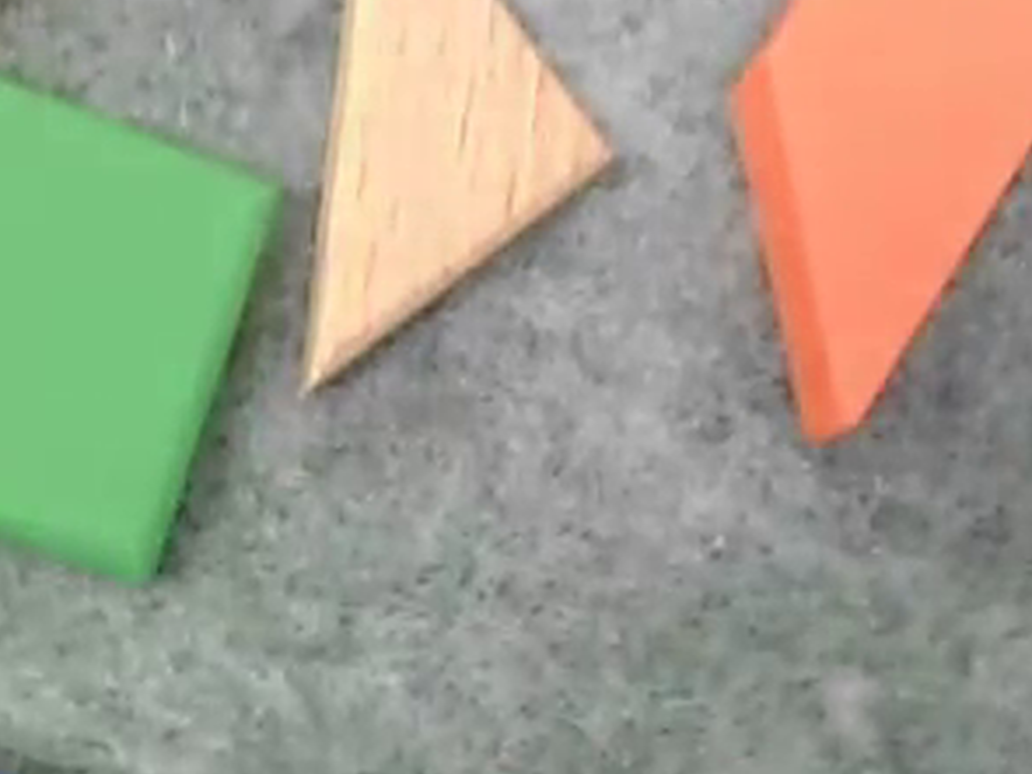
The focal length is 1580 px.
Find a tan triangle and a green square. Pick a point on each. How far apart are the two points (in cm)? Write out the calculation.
Tan triangle: pixel (460, 141), depth: about 13.6 cm
Green square: pixel (1, 316), depth: about 12.7 cm
Gap in the image plane: about 4.1 cm
Depth gap = 13.6 - 12.7 = 0.9 cm
Straight-line distance = sqrt(gap in the image plane^2 + depth gap^2) = sqrt(4.1^2 + 0.9^2) = 4.2 cm
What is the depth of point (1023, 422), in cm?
15.2
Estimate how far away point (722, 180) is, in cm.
15.0
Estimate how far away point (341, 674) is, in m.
0.14
